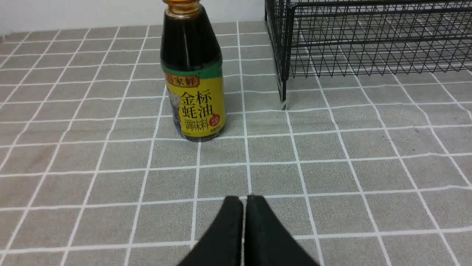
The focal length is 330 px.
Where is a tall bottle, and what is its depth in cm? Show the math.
Location: (190, 51)
Edges: (164, 71), (221, 68)
Size in pixels = √((221 − 164)² + (71 − 68)²) = 57 px
True size ≈ 5.2 cm
Distance from the camera = focal length × true size / size in pixels = 330 × 5.2 / 57 = 30.1 cm
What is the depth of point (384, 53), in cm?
47.9
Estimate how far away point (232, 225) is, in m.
0.093
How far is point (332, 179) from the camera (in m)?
0.308
